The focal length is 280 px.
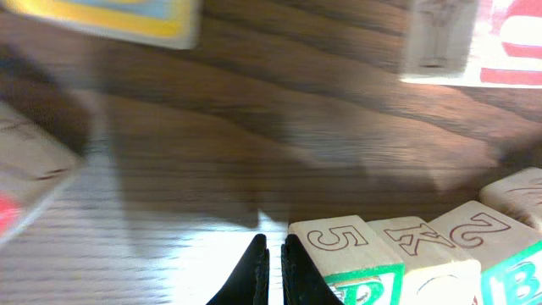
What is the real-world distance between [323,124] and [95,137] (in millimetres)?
75

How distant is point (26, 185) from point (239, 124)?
0.057 meters

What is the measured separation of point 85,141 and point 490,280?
0.143 metres

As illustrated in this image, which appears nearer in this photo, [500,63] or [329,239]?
[500,63]

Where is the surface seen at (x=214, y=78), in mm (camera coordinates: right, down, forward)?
(-18, -23, 87)

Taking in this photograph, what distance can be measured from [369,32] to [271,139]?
0.162ft

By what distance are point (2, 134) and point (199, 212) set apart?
5.7 cm

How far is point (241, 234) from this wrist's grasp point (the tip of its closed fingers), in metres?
0.014

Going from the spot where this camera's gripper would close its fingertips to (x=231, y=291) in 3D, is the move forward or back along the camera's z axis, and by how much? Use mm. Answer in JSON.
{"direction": "back", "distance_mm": 37}

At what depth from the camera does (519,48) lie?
72 millimetres

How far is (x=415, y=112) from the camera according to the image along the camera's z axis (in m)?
0.105

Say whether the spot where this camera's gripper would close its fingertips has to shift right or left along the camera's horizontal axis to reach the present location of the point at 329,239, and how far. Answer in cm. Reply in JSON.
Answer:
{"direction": "right", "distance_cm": 2.1}

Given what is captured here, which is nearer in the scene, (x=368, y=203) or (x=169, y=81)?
(x=169, y=81)

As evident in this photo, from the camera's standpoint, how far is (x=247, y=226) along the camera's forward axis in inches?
4.08

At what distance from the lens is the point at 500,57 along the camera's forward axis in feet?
0.236

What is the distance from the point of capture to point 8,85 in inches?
2.98

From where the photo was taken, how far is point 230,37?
0.084 metres

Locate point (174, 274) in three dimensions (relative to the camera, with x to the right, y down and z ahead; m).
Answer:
(-0.037, 0.046, 0.103)

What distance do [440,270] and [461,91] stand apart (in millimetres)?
68

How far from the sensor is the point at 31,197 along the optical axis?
0.061m

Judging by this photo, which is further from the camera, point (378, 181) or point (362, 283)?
point (378, 181)

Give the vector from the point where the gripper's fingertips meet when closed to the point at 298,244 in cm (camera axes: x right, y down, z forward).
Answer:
(0.9, -0.6, -1.2)

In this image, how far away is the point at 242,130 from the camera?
93 mm

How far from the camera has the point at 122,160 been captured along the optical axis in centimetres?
8.7

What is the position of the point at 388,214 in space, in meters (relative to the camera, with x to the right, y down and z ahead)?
(0.049, 0.026, 0.116)
